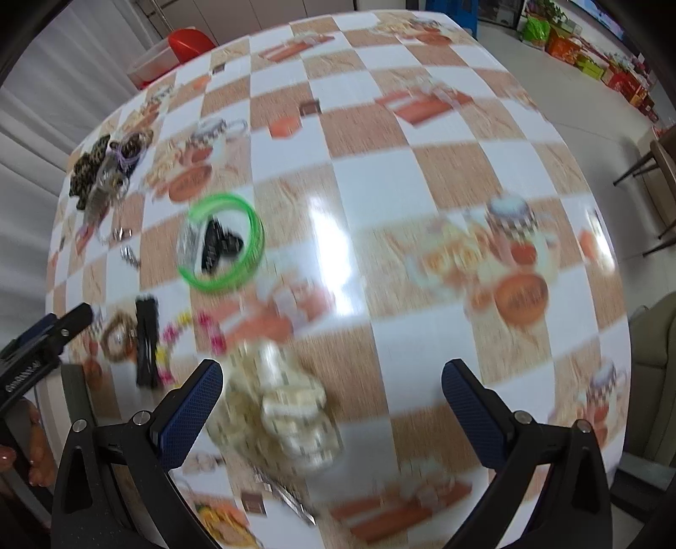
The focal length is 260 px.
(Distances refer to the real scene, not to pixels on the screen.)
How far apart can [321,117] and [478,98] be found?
0.17 m

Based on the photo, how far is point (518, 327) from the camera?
14.8 centimetres

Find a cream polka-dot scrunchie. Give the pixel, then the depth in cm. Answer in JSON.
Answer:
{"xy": [275, 410], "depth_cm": 12.3}

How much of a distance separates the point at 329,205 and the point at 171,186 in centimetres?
16.9

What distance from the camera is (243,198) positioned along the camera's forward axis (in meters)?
0.20

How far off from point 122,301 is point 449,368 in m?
0.28

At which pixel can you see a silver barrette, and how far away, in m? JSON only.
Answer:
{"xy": [287, 494], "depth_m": 0.147}

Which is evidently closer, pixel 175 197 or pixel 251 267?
pixel 251 267

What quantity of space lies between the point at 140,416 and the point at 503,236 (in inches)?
9.20

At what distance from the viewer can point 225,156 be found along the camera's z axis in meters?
0.21

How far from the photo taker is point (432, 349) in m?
0.16

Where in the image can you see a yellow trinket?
(220, 520)

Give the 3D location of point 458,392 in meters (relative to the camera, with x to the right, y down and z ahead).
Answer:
(0.052, 0.043, 0.092)

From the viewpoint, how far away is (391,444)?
147 millimetres

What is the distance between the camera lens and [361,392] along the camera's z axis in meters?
0.16

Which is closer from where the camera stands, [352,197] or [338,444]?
[338,444]

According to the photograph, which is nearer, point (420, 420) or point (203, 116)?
point (420, 420)

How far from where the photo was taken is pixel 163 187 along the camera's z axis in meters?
0.21

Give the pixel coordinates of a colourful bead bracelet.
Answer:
[186,338]

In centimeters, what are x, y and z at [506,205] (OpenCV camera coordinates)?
(13.9, -6.5, 16.3)

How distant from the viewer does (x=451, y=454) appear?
0.455 feet
